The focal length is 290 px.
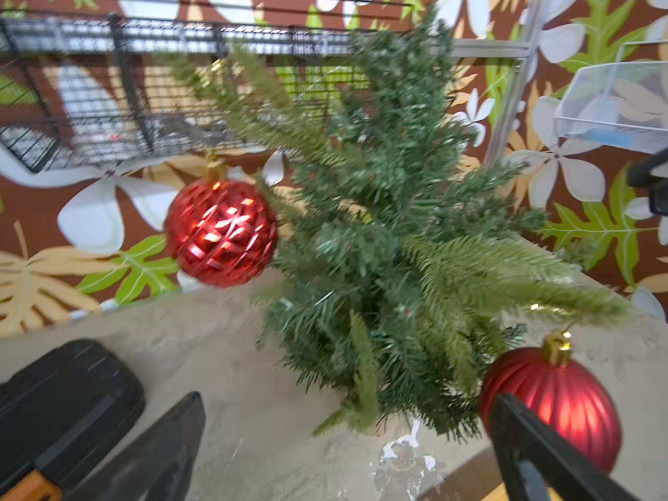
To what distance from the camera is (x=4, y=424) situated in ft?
1.063

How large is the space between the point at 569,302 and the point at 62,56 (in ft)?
1.850

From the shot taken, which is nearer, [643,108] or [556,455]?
[556,455]

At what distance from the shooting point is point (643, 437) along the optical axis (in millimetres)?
361

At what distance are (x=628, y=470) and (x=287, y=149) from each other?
1.684 feet

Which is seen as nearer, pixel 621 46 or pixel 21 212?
pixel 21 212

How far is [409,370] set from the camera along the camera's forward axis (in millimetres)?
208

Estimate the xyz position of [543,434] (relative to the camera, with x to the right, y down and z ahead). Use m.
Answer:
(0.054, 0.044, 0.073)

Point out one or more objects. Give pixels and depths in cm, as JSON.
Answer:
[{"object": "black case", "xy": [38, 416], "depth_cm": 32.9}]

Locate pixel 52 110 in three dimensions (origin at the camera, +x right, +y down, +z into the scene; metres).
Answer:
(-0.370, -0.174, 0.402)

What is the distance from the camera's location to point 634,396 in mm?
403

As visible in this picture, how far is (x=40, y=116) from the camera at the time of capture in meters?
0.399

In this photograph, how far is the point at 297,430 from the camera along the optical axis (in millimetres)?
377

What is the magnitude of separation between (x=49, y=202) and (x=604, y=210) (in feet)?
3.387

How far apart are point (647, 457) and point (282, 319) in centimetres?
49.0

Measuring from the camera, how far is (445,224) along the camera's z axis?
0.214 meters

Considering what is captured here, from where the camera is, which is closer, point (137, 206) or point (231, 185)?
point (231, 185)

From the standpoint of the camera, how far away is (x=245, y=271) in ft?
0.492
